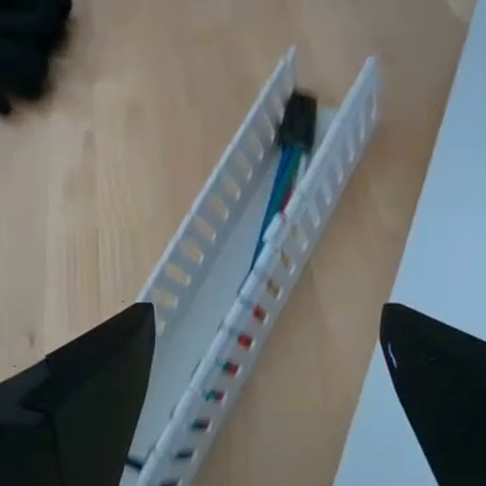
Quick one: depth of the small black connector near <296, 134>?
0.265 m

width of the small black connector near <296, 134>?
0.020 m

